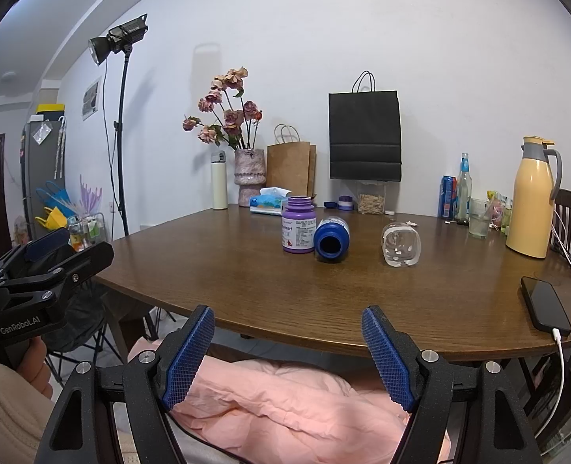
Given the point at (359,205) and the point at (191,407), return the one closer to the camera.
The point at (191,407)
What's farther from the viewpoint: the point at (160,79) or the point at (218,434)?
The point at (160,79)
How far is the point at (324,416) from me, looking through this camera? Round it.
7 in
